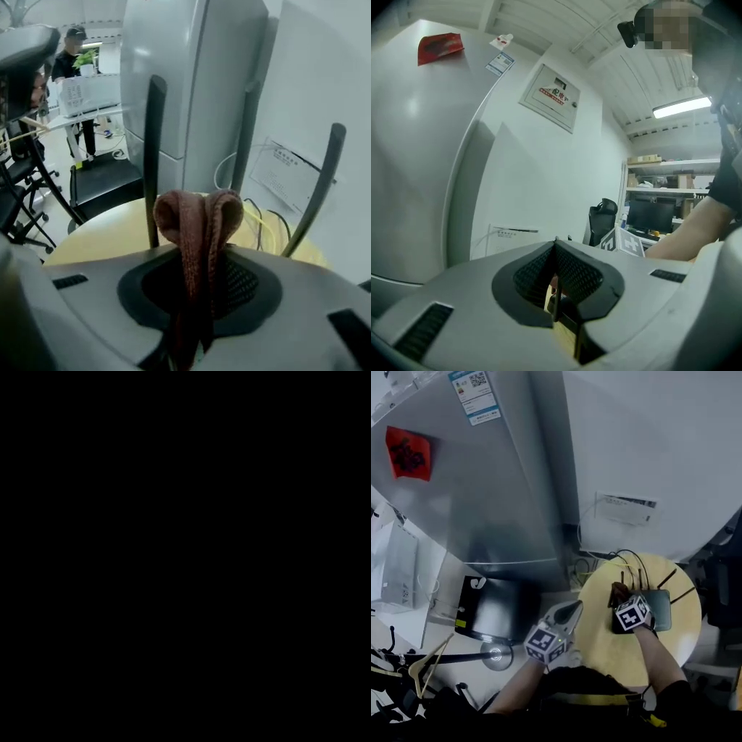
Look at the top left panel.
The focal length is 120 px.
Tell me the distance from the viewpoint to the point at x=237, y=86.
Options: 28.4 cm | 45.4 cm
45.4 cm
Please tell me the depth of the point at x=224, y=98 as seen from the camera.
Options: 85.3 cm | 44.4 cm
44.4 cm
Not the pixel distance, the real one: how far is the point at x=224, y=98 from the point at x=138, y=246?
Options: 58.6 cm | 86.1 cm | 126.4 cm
58.6 cm
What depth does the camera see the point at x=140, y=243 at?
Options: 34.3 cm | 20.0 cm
20.0 cm
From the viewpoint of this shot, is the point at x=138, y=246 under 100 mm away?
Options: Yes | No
No
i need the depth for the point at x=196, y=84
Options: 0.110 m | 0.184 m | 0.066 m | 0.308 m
0.308 m
